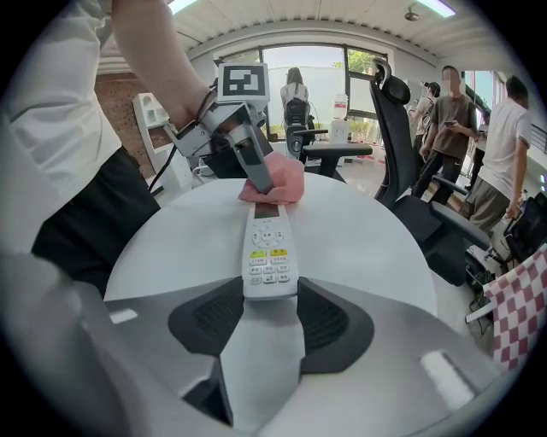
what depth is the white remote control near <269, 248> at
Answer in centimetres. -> 12.6 centimetres, roughly.
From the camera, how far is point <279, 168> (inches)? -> It's 7.7 inches away.
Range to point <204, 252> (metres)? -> Looks like 0.158 metres.
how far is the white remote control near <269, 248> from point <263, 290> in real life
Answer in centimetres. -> Approximately 4.0 centimetres.
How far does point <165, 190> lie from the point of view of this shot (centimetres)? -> Somewhere near 221.7 centimetres.
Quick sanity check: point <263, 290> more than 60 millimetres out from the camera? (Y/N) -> Y
